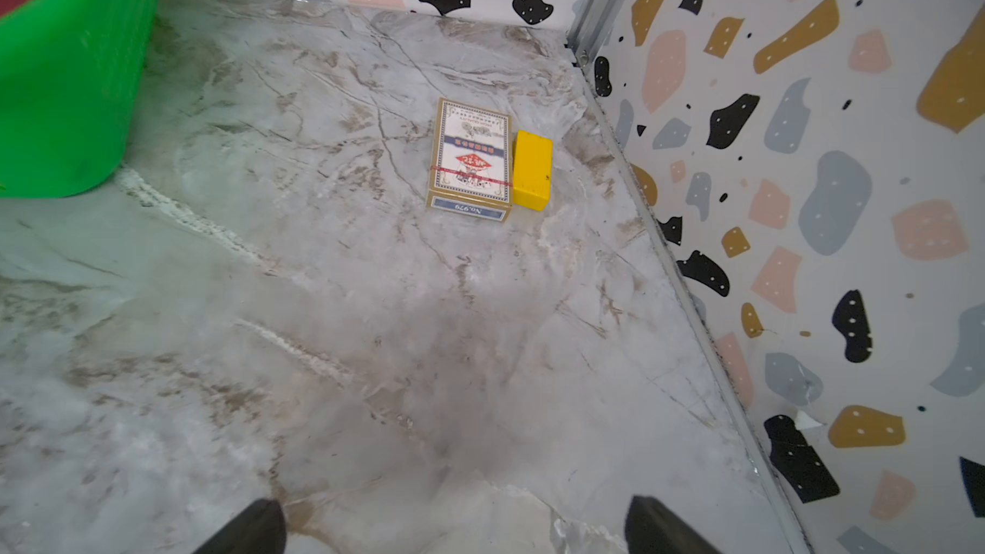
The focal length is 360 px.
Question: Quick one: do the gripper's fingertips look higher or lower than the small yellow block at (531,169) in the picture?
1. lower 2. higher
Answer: 1.

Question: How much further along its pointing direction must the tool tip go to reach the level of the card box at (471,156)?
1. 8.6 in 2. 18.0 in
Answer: 1.

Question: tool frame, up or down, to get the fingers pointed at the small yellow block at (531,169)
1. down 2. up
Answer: 2.

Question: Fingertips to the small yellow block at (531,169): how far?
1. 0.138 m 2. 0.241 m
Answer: 2.

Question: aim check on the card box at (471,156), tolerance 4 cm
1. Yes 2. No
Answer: 2.

